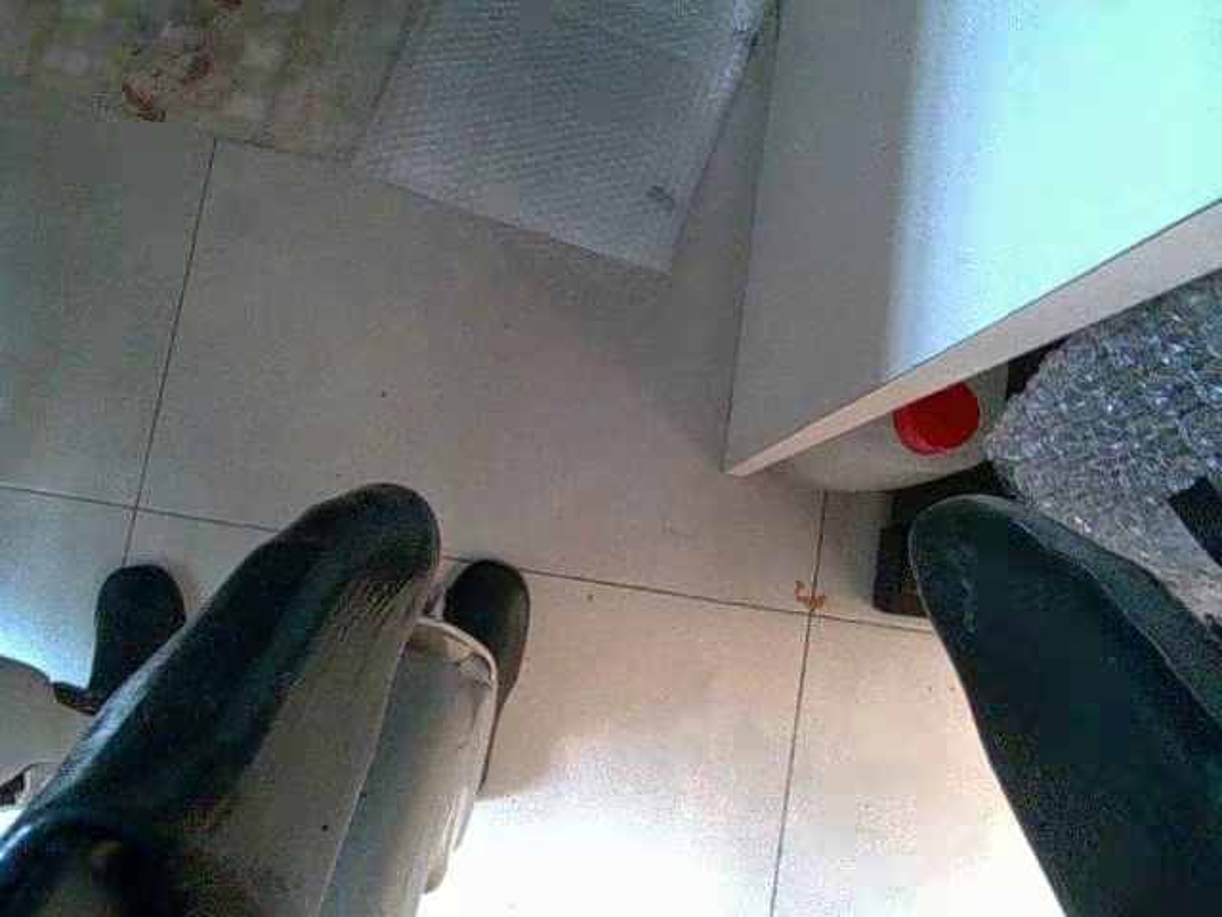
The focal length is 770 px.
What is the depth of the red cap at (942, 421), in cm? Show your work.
Physical span: about 5.2 cm
Edges: (899, 440), (978, 406)
Apparent span = sqrt((978 - 899)^2 + (440 - 406)^2) = 86 px
Distance from the camera = focal length * physical span / apparent span = 770 * 5.2 / 86 = 46.6 cm
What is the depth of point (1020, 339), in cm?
23.0
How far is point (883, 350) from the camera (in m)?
0.318
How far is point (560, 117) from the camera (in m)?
0.673
